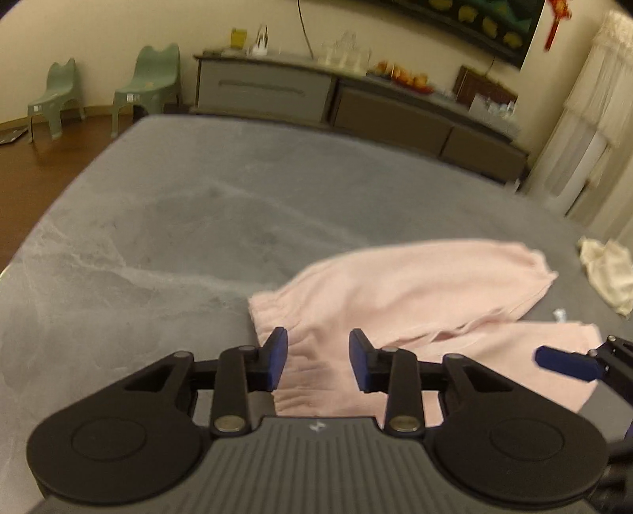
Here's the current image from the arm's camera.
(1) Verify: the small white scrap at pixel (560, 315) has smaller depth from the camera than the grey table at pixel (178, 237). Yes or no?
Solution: No
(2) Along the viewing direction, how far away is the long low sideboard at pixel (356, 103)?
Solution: That's 112.1 centimetres.
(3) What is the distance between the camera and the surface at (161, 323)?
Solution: The camera is 17.6 centimetres from the surface at (161, 323).
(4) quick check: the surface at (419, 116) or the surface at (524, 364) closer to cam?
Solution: Should be the surface at (524, 364).
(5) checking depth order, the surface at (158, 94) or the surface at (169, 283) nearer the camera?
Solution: I'd say the surface at (169, 283).
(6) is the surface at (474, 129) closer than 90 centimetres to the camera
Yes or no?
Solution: No
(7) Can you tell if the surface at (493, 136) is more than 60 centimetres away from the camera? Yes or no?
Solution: Yes
